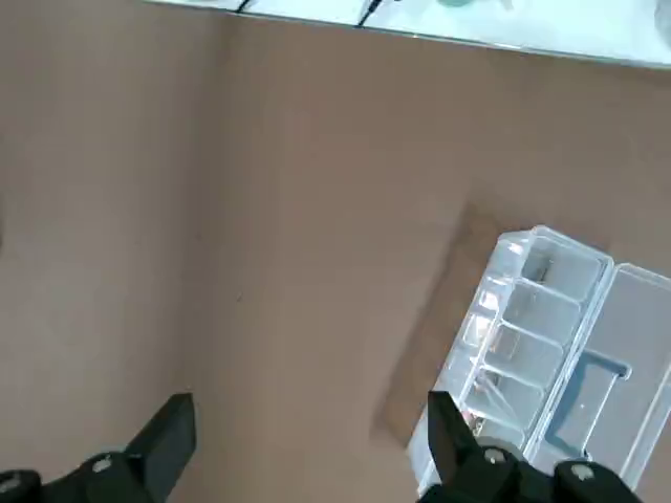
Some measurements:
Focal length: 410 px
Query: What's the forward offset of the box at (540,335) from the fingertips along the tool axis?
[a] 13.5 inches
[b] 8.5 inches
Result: a
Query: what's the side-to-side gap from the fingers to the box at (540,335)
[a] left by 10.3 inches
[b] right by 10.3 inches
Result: b
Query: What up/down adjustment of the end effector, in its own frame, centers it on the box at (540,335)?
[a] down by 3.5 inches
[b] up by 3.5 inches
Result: a
